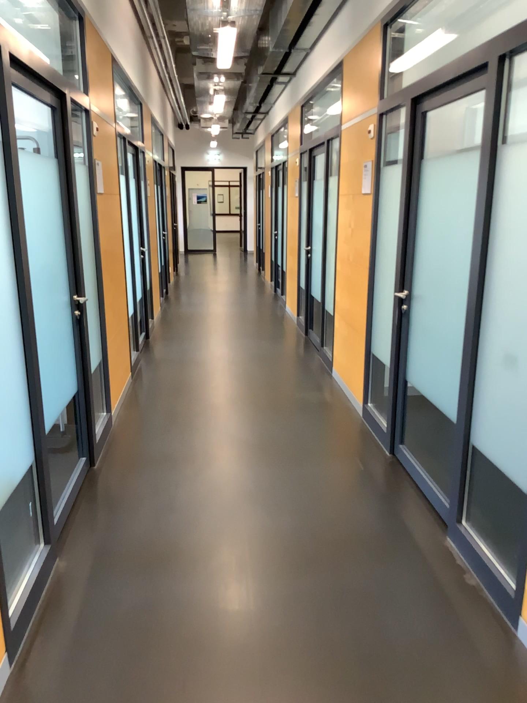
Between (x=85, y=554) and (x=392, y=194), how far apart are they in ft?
8.11

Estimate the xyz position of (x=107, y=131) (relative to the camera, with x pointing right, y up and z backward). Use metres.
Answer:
(-1.07, 1.46, -4.00)

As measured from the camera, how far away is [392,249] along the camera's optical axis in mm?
3350

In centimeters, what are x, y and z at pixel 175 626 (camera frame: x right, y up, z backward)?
(-32, -105, -216)

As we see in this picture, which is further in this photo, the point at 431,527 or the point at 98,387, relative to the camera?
the point at 98,387

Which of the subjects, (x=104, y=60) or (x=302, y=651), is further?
(x=104, y=60)

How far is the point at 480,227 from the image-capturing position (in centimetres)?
234

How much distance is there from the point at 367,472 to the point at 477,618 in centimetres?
124

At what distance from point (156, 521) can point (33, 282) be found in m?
2.01

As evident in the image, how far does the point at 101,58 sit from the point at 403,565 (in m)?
3.66

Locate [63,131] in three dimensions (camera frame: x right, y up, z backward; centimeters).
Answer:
(-100, 106, -292)

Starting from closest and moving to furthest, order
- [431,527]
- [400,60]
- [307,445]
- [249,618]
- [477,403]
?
[249,618], [477,403], [431,527], [307,445], [400,60]

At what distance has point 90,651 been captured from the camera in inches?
80.6

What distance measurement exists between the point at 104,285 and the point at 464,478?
8.66ft

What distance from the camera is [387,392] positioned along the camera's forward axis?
11.6 feet

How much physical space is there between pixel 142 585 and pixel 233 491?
0.86 meters

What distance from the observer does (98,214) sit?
3.87 meters

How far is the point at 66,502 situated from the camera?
117 inches

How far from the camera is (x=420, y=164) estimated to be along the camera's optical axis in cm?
323

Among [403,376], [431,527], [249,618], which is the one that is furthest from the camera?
[403,376]

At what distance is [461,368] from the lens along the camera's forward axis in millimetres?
2488

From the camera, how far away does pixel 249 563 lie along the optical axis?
100 inches

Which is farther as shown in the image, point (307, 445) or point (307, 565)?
point (307, 445)
